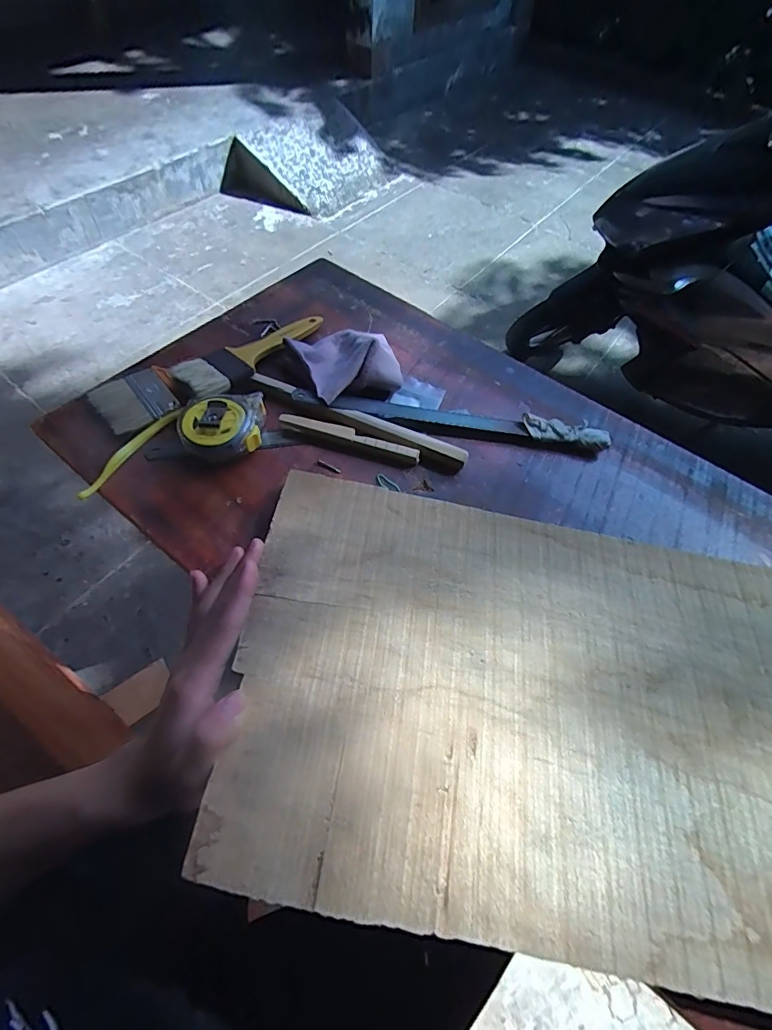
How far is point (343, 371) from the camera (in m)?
0.44
